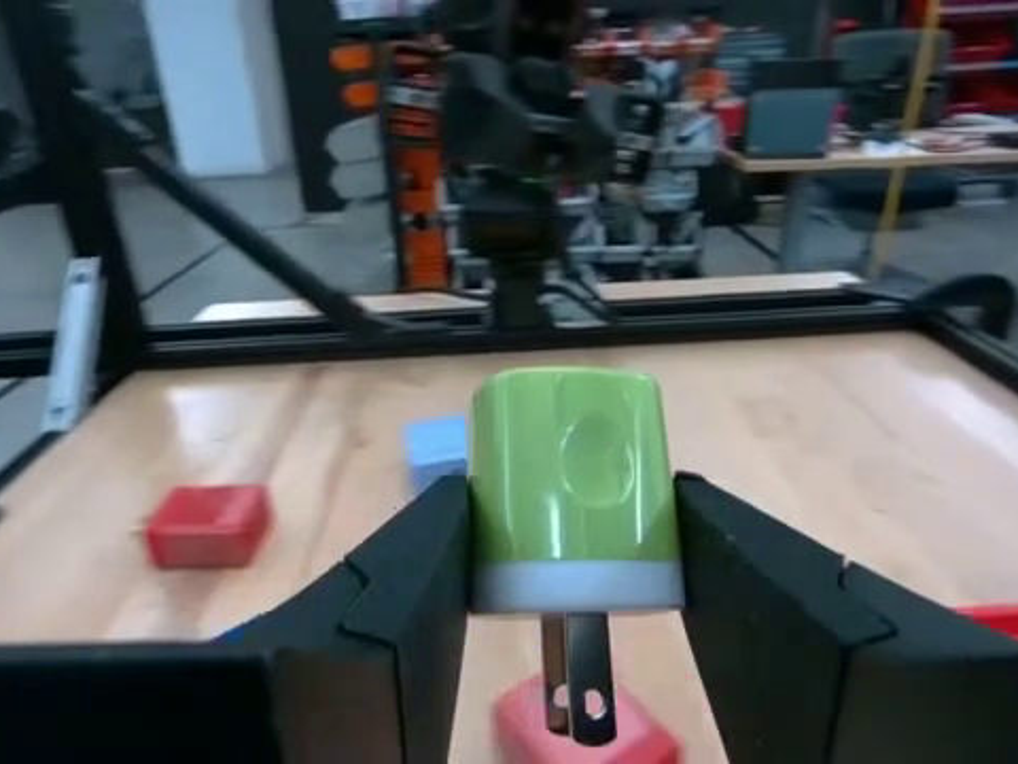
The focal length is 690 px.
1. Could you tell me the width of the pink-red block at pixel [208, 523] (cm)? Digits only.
4.6
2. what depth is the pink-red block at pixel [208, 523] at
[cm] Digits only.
37.1
